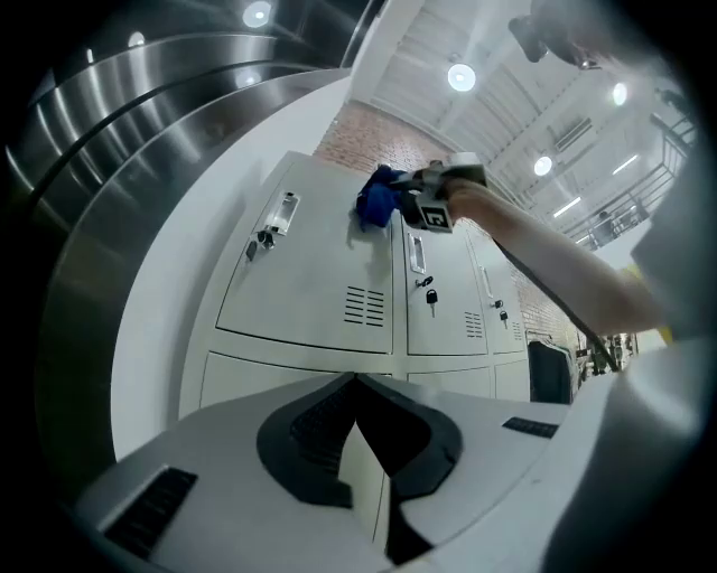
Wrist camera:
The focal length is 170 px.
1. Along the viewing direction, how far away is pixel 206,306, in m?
about 0.179 m
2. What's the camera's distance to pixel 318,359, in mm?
about 212 mm
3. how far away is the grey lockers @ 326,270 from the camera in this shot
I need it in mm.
about 265 mm
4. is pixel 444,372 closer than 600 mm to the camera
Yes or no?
yes
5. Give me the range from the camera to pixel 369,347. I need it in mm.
about 244 mm
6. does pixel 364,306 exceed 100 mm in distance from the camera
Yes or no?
yes
